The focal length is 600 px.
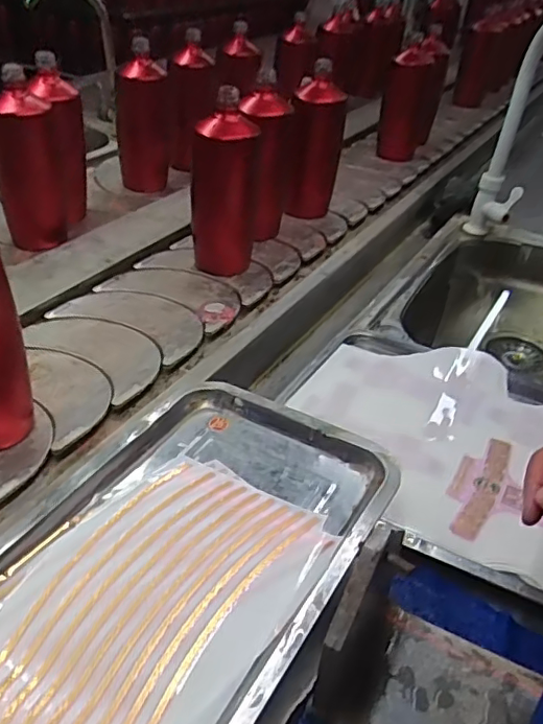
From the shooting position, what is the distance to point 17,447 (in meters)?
0.501

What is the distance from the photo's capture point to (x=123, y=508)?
43.5cm

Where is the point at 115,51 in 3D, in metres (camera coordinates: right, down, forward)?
(-0.322, -0.631, 1.286)

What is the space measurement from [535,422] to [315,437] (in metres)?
0.262

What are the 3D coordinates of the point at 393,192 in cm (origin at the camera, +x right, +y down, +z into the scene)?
(21.2, -29.3, 110.2)

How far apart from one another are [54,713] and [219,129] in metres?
0.615

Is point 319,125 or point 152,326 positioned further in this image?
point 319,125

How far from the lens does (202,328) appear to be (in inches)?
26.66

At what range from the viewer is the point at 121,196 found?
99.0 centimetres

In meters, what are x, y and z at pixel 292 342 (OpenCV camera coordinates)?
(0.026, -0.023, 0.765)

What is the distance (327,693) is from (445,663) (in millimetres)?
83

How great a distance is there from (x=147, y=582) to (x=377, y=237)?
2.286 ft

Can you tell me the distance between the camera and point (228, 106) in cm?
70.6

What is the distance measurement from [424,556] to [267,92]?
1.975ft

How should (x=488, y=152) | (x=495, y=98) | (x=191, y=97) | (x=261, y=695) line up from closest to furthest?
(x=261, y=695) → (x=191, y=97) → (x=488, y=152) → (x=495, y=98)

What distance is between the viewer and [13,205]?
81.2 cm

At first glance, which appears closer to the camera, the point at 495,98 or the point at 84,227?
the point at 84,227

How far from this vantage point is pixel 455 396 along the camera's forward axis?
648mm

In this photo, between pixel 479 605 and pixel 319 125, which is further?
pixel 319 125

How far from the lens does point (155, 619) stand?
0.354 meters

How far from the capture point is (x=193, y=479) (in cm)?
46.1

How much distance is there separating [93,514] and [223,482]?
0.330ft

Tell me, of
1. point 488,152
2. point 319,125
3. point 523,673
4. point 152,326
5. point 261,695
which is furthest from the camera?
point 488,152
